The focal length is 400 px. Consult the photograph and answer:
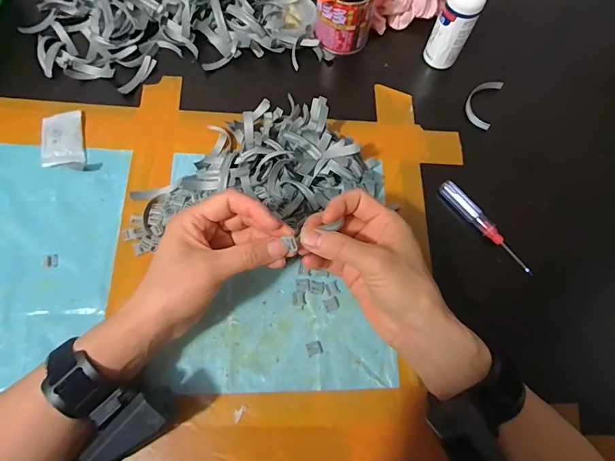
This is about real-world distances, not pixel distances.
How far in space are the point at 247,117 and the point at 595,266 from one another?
45.8 centimetres

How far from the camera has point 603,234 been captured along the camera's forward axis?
505 millimetres

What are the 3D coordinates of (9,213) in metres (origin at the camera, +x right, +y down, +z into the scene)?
(-0.286, -0.016, 0.383)

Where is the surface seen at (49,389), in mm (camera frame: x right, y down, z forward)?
(-178, 110, 274)

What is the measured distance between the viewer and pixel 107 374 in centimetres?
28.6

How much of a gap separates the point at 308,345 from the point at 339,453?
0.296 feet

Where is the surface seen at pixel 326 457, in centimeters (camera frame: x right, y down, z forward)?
(1.6, 18.8, 33.0)

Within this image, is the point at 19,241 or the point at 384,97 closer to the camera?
the point at 19,241

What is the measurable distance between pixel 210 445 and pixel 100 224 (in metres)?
0.23

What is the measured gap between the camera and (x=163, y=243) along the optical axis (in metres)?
0.30

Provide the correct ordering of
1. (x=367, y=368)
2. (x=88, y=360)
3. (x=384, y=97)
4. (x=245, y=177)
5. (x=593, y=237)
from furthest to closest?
(x=593, y=237) → (x=384, y=97) → (x=245, y=177) → (x=367, y=368) → (x=88, y=360)

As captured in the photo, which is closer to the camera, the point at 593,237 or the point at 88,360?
the point at 88,360

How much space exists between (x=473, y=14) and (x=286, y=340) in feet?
1.24

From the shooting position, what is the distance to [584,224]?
1.698 feet

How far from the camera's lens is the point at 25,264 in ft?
1.21

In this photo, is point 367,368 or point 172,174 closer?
point 367,368

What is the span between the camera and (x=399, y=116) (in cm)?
45.0

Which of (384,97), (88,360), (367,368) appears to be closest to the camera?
(88,360)

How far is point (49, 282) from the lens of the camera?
0.36m

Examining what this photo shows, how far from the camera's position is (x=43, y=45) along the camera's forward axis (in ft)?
1.48

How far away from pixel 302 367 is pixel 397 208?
0.602 feet

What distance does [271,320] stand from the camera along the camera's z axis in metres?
0.36

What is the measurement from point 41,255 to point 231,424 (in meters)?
0.23
